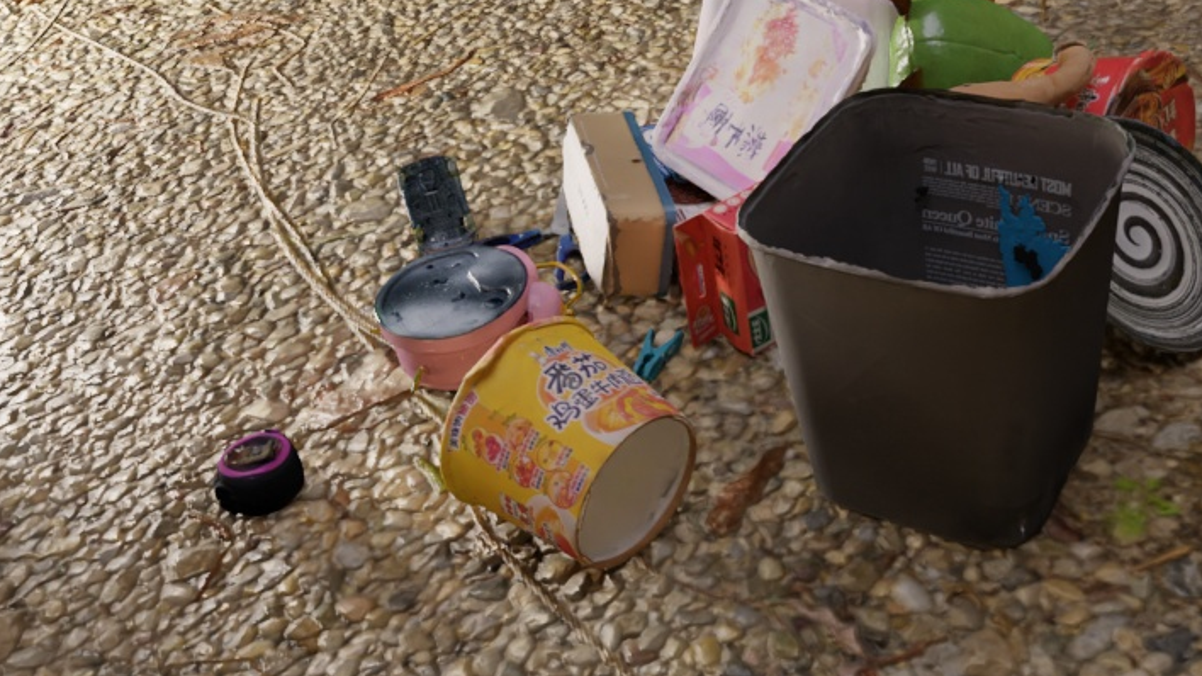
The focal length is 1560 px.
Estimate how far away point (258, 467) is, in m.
1.047
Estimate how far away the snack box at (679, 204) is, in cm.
126.0
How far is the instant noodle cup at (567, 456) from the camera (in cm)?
97.7
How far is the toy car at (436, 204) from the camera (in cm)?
133.5
